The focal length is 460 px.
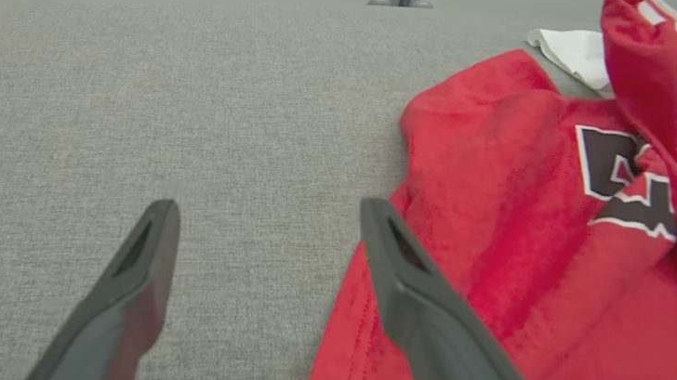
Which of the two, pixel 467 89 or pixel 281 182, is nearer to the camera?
pixel 281 182

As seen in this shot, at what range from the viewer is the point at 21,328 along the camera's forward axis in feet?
0.519

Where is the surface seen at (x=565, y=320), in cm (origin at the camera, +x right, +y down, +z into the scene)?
(8.2, 4.7, 18.2)

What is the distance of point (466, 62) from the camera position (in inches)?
13.51

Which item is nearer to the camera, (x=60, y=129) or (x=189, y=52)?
(x=60, y=129)

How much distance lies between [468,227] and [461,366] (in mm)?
125

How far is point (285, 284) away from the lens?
7.46 inches

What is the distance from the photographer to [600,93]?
335 millimetres

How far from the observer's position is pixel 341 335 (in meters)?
0.175

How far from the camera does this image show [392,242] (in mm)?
90

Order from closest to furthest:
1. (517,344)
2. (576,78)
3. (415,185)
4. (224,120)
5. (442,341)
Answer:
1. (442,341)
2. (517,344)
3. (415,185)
4. (224,120)
5. (576,78)

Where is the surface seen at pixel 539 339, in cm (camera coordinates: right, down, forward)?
(7.1, 5.3, 17.7)

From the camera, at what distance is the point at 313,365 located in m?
0.171

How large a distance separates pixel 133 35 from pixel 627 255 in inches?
12.27

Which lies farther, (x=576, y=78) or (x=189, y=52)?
(x=576, y=78)

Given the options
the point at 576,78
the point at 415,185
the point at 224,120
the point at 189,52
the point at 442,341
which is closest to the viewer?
the point at 442,341

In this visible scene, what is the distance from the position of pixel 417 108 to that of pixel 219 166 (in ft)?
0.359

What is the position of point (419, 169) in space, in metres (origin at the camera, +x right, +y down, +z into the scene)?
(0.036, -0.009, 0.213)

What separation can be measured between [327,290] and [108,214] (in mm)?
102

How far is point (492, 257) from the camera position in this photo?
7.79 inches

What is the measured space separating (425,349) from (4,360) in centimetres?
15.4

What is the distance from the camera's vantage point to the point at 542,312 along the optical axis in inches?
7.24

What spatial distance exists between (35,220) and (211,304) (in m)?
0.089
